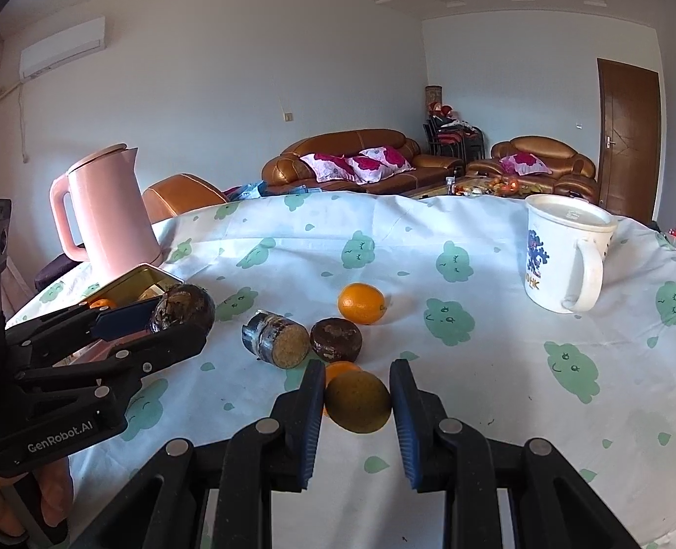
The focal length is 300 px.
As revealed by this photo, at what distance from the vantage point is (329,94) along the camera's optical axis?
2.916m

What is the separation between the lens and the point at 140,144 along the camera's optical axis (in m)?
1.912

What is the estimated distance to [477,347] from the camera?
0.697 ft

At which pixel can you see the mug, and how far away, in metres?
(562, 256), 0.207 metres

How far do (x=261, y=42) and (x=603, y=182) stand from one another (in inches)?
163.66

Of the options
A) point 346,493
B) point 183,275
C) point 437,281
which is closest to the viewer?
point 346,493

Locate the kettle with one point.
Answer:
(105,212)

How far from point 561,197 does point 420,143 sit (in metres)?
4.294

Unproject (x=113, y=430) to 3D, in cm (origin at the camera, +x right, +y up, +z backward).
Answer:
(-8.8, -5.8, -8.0)

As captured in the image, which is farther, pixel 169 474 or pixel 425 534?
pixel 425 534

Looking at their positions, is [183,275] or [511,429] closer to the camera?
[511,429]

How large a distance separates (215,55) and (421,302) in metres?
2.925

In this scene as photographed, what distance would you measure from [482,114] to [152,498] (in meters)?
4.598

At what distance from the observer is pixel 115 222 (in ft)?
1.251

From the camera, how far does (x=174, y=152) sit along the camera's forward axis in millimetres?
2140

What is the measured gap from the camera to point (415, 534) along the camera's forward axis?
10.2 centimetres

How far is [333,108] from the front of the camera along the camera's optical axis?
301.5 cm

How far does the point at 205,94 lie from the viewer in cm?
212.6

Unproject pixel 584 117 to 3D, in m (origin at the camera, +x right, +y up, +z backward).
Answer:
(2.979, 2.011, -2.394)
